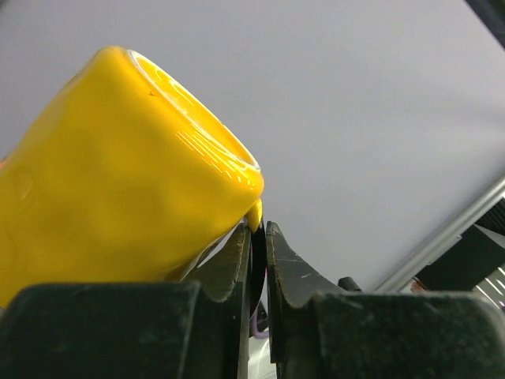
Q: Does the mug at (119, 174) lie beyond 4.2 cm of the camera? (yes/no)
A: Yes
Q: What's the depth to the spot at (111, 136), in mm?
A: I'd estimate 92 mm.
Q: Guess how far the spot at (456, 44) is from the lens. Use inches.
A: Maybe 25.0 in.
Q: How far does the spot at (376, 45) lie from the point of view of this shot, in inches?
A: The spot at (376, 45) sits about 24.7 in away.
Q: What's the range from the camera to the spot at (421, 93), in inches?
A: The camera is 25.9 in from the spot at (421, 93).
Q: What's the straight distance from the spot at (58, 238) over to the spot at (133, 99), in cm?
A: About 5.1 cm apart.
